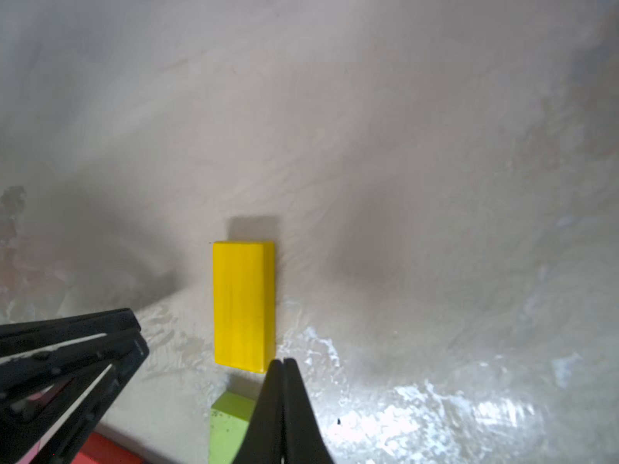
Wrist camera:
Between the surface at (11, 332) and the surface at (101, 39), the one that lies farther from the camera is the surface at (101, 39).
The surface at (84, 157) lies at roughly 17.2 cm from the camera.
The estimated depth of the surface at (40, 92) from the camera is 18.3 cm.
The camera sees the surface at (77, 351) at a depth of 10.2 cm.
